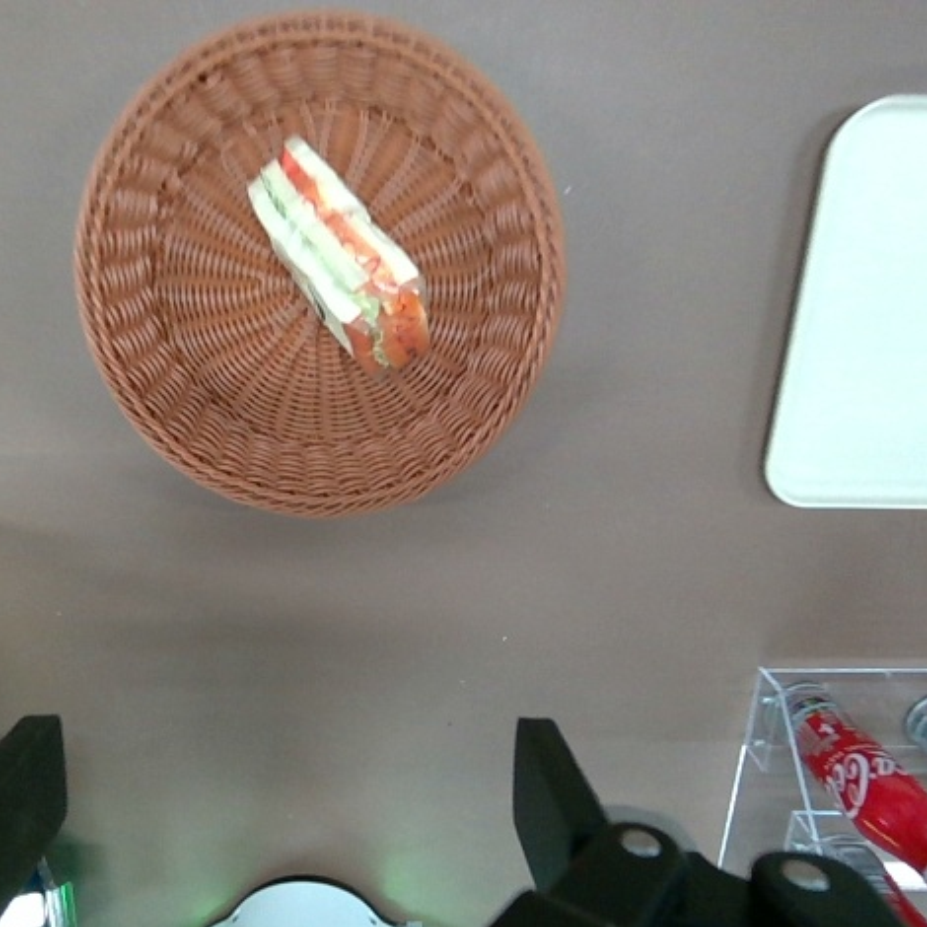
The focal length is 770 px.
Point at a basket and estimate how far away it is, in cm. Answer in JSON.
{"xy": [217, 359], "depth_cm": 51.7}
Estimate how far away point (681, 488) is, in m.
0.553
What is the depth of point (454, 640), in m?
0.598
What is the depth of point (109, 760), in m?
0.642
